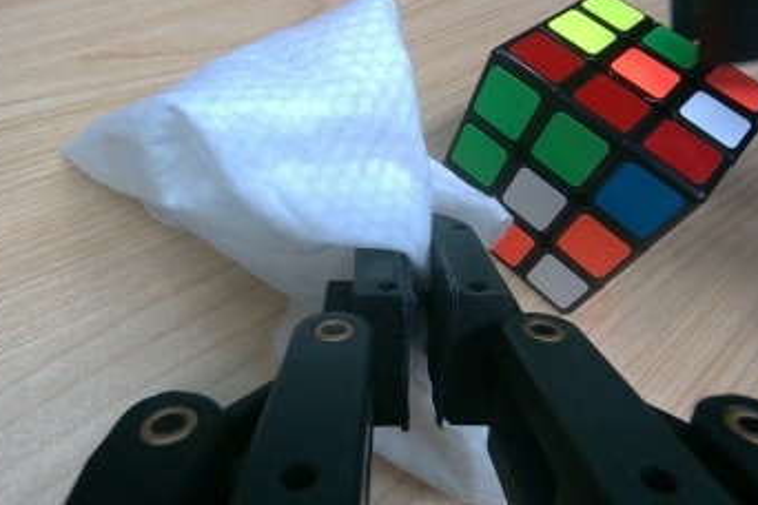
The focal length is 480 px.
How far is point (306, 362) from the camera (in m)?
0.063
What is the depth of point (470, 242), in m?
0.088
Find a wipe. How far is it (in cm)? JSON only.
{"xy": [269, 156], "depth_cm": 7.5}
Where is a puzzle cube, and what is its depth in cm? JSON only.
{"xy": [608, 127], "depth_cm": 10.4}
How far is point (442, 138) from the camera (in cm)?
17.4
